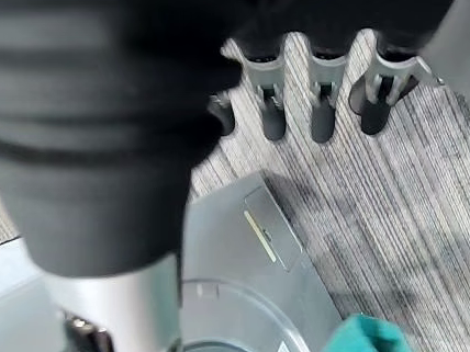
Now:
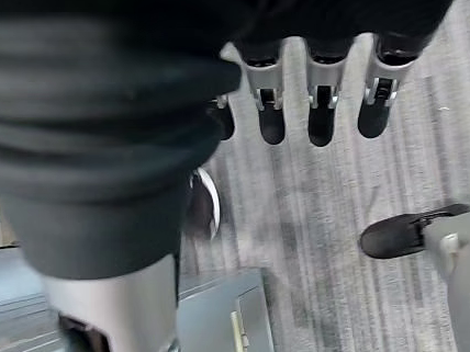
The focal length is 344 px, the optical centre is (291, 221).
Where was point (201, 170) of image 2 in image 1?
hidden
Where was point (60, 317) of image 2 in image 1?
on the gripper
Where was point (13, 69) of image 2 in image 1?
on the gripper
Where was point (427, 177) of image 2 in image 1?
out of view
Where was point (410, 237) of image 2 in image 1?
hidden
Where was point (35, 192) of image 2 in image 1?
on the gripper
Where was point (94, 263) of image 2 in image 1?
on the gripper
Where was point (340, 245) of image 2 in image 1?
hidden
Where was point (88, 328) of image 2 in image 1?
on the gripper
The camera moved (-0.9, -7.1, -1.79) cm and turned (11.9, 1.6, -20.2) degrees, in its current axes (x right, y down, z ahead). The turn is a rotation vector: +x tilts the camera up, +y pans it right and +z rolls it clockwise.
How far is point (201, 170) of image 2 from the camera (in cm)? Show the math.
In image 1: hidden, so can't triangulate
Estimated depth ≈ 65.8 cm
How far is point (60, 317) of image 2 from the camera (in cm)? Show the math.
In image 1: it moves with the camera, so can't triangulate
Estimated depth ≈ 6.5 cm
